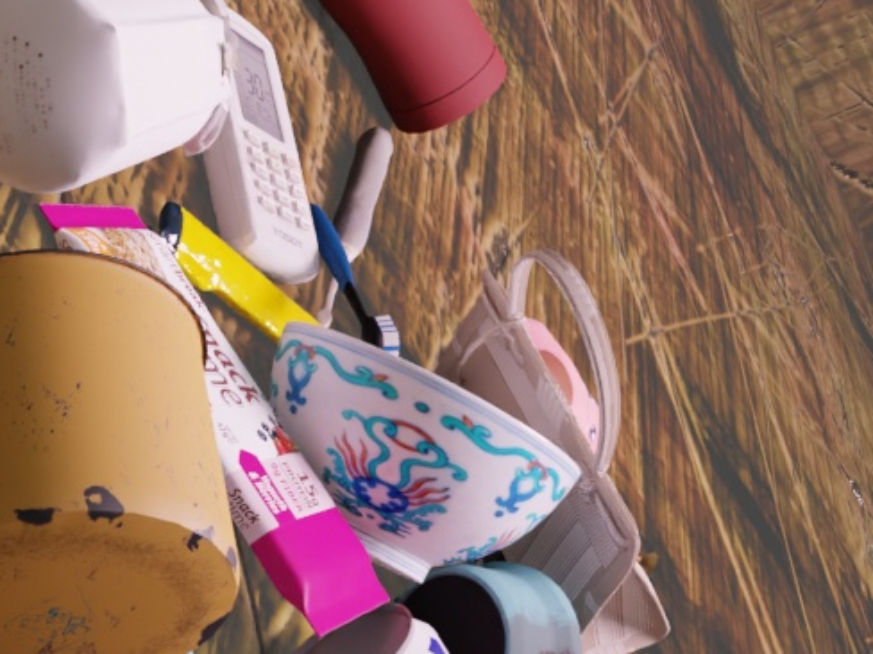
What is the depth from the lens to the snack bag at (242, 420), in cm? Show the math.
Opposite edges: (86, 204), (352, 620)
Real size across the line of sight ~ 19.4 cm
Size in pixels = sqrt((352 - 86)**2 + (620 - 204)**2) = 494 px
Focal length ~ 1640 px
Depth = focal length * real size / size in pixels = 1640 * 19.4 / 494 = 64.4 cm
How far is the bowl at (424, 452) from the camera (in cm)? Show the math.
Opposite edges: (275, 349), (555, 509)
Real size across the line of sight ~ 14.0 cm
Size in pixels = sqrt((555 - 275)**2 + (509 - 349)**2) = 322 px
Depth = focal length * real size / size in pixels = 1640 * 14.0 / 322 = 71.3 cm
